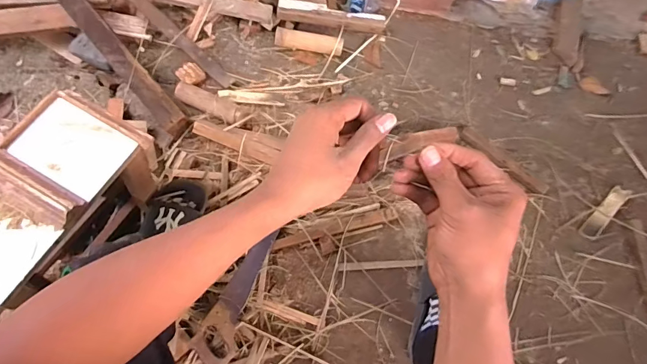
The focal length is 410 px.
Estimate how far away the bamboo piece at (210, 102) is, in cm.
104.5
